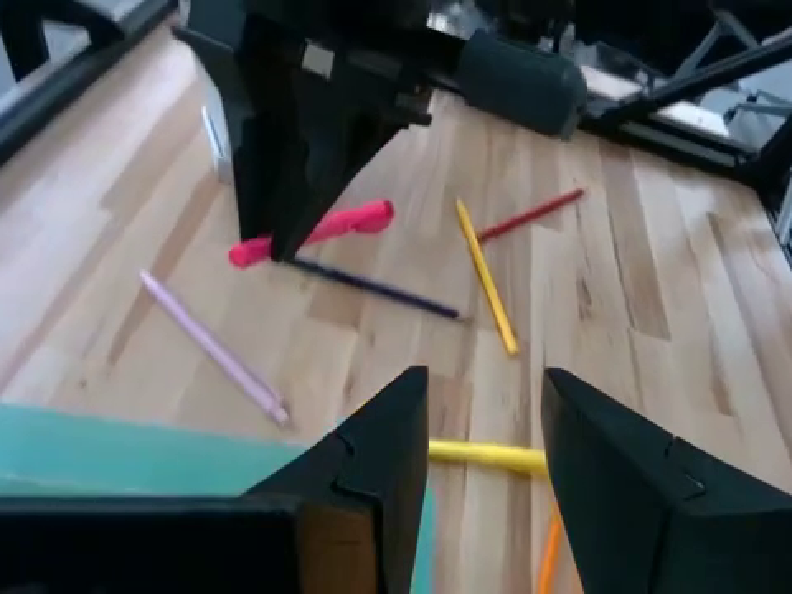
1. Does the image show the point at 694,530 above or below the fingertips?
below
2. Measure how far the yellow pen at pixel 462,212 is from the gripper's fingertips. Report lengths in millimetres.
396 millimetres
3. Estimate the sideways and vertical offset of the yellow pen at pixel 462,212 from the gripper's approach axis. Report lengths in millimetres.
right: 4 millimetres, down: 35 millimetres
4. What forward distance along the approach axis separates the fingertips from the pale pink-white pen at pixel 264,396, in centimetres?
19.2 centimetres
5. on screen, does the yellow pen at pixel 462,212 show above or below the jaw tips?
above
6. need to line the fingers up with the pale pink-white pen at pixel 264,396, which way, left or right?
left
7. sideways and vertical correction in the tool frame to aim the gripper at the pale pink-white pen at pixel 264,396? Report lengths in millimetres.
left: 122 millimetres, down: 112 millimetres
